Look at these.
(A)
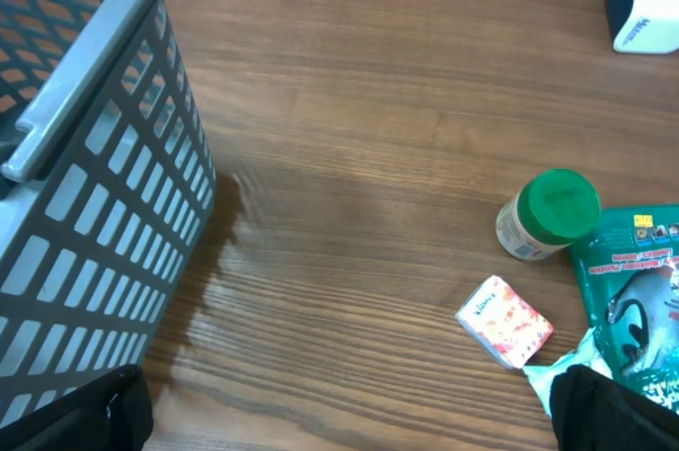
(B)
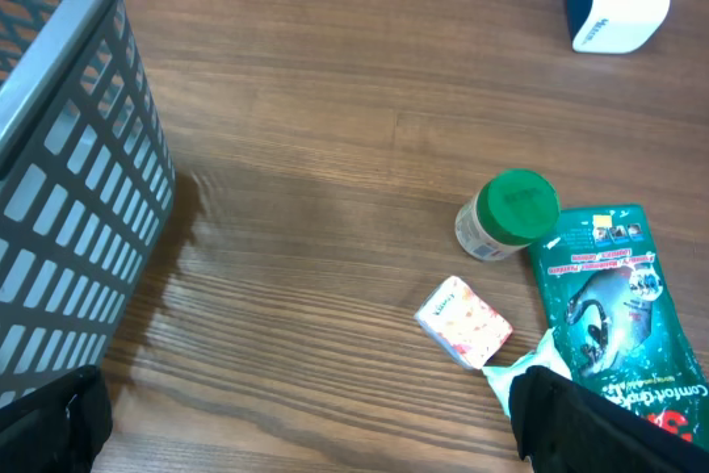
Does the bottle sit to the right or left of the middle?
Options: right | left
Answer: right
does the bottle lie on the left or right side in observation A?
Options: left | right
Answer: right
